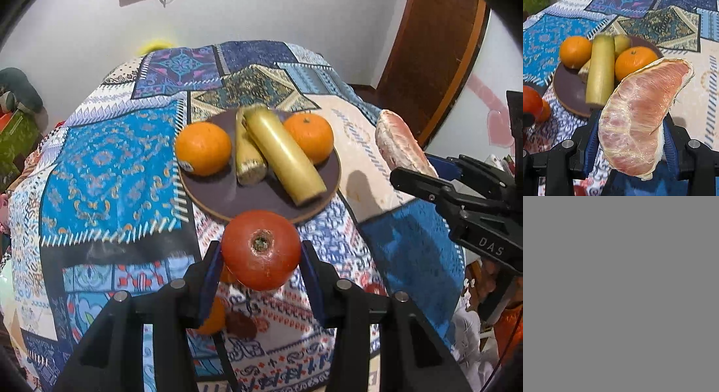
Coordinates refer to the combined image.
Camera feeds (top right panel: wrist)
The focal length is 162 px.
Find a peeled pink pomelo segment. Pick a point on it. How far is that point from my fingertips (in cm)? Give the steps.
Where the fingertips would meet: pixel (630, 119), depth ~ 12.9 cm
Peeled pink pomelo segment: pixel (641, 113), depth ~ 9.4 cm
Forward = object depth - fingertip depth = 9.4 - 12.9 = -3.5 cm
Right of the fingertips ~ 0.6 cm
Down from the fingertips ~ -1.3 cm
Total distance = sqrt(forward**2 + right**2 + down**2) = sqrt((-3.5)**2 + 0.6**2 + (-1.3)**2) = 3.8 cm
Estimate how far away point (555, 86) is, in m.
0.246
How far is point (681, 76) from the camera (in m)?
0.114
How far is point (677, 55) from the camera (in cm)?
30.3
